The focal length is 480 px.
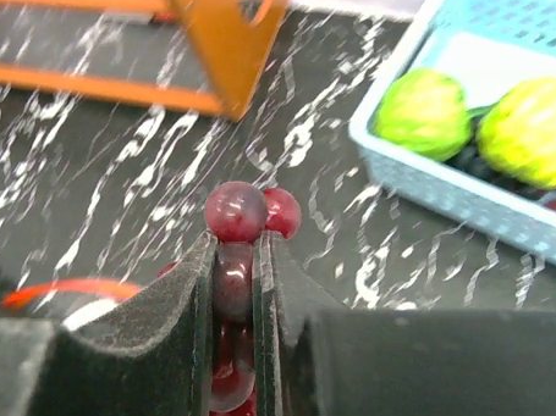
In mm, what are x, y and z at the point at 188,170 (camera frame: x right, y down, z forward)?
(-91, -39, 486)

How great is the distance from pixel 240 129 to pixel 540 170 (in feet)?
0.930

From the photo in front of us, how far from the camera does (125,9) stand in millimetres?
377

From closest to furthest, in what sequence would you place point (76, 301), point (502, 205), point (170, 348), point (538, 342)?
point (538, 342)
point (170, 348)
point (502, 205)
point (76, 301)

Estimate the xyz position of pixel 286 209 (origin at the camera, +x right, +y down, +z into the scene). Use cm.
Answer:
(0.3, 0.0, 15.8)

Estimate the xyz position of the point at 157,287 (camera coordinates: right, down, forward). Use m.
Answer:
(-0.024, 0.016, 0.096)

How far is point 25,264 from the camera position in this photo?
18.82 inches

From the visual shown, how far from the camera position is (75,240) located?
0.478m

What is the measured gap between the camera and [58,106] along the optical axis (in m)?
0.560

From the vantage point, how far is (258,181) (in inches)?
18.31

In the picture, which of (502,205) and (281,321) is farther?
(502,205)

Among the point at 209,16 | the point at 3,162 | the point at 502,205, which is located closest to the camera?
the point at 502,205

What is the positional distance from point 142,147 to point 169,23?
17.7cm

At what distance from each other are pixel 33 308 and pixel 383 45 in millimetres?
411

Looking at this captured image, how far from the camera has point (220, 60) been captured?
42.3cm

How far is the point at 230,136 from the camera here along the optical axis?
0.494 m

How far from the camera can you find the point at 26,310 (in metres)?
0.269

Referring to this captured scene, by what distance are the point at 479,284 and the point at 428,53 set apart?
0.211 metres

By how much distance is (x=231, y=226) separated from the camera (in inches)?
5.44

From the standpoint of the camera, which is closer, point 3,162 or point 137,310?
point 137,310

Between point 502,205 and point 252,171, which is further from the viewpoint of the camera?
point 252,171

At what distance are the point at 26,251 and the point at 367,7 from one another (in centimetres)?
44.6

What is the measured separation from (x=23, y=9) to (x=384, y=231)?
0.589 meters
